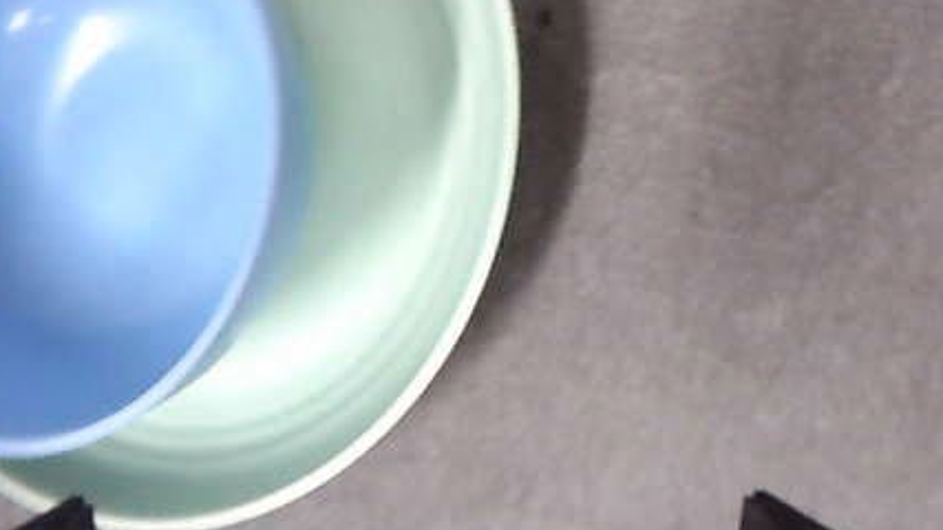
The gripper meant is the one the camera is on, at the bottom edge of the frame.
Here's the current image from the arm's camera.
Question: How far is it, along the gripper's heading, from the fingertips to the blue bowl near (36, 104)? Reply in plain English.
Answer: Moving straight along its axis, the tool tip reaches the level of the blue bowl near (36, 104) after 17.9 cm.

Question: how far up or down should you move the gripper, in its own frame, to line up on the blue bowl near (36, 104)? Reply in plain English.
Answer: The gripper's vertical error to the blue bowl near (36, 104), expressed in its own frame, is 1.8 cm up.

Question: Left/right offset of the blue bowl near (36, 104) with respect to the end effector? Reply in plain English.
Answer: Centering the tool tip on the blue bowl near (36, 104) calls for a sideways translation of 10.8 cm left.

